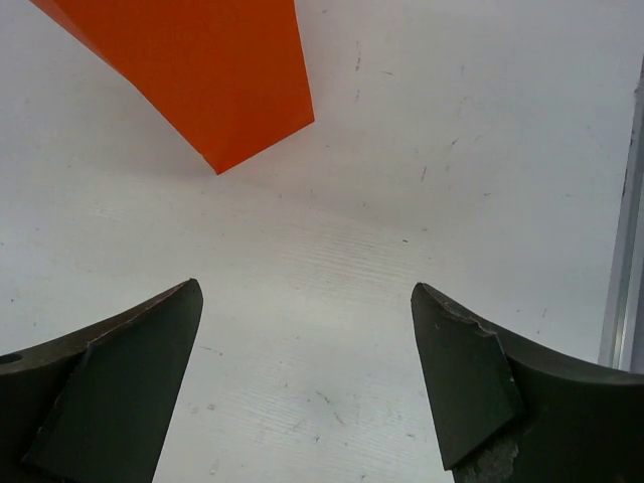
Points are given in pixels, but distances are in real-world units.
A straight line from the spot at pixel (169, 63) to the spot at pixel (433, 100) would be 261 mm long.
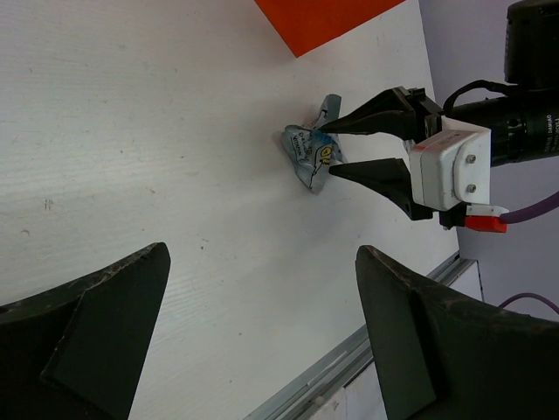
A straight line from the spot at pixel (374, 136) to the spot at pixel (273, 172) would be 207 mm long.
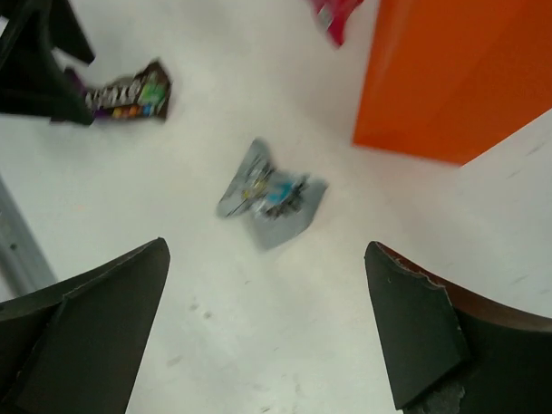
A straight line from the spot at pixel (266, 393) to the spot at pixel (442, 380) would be 281 mm long.
